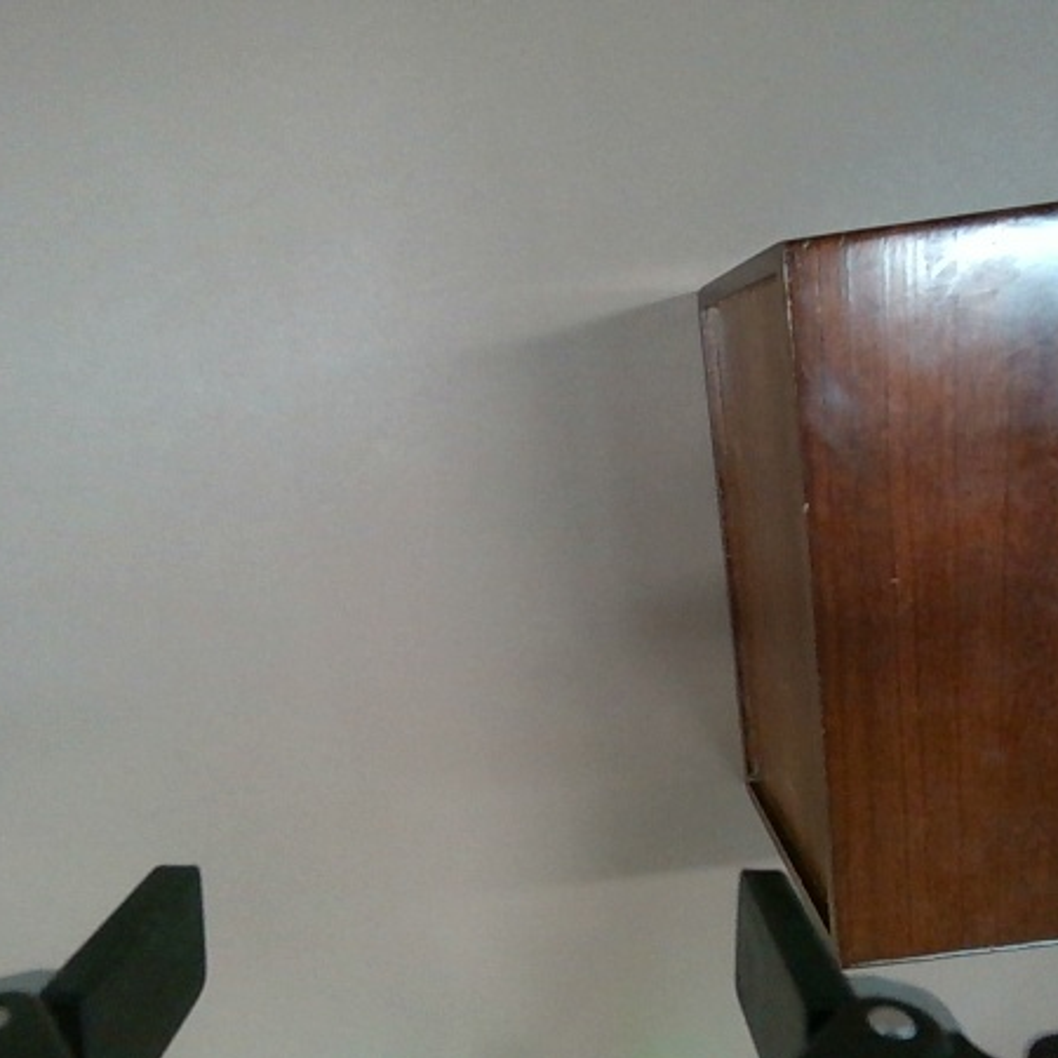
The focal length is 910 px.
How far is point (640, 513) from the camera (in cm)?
61.5
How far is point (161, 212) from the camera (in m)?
0.58
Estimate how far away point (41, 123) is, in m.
0.57
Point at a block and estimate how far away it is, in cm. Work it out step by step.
Location: (993, 424)
Opposite edges: (982, 214), (1056, 937)
Size in the image = √((1056 - 982)² + (937 - 214)²) = 727 px
Physical size ≈ 33.9 cm
Distance from the camera = focal length · physical size / size in the image = 910 · 33.9 / 727 = 42.4 cm
